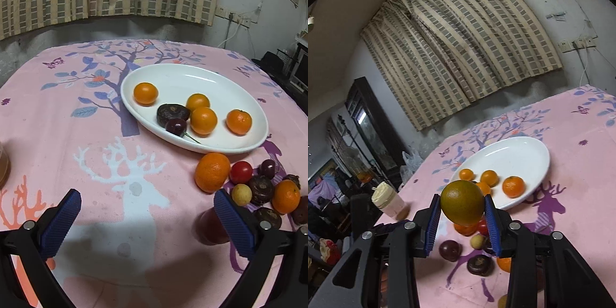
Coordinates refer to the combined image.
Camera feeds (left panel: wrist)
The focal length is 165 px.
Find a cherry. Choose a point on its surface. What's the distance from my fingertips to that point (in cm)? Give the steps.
Where the fingertips would meet: pixel (146, 187), depth ~ 13.1 cm
Cherry: pixel (176, 126), depth ~ 18.8 cm
Forward = object depth - fingertip depth = 18.8 - 13.1 = 5.7 cm
Right of the fingertips ~ 3.4 cm
Down from the fingertips ~ -5.6 cm
Straight-line distance = sqrt(forward**2 + right**2 + down**2) = sqrt(5.7**2 + 3.4**2 + (-5.6)**2) = 8.7 cm
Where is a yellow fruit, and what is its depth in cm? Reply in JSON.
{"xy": [241, 194], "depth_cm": 15.2}
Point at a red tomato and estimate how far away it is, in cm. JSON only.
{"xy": [240, 172], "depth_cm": 16.7}
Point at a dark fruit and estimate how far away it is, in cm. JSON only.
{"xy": [173, 113], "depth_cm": 21.3}
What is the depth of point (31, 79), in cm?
30.5
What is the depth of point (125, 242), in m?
0.130
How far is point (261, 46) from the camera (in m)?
0.959
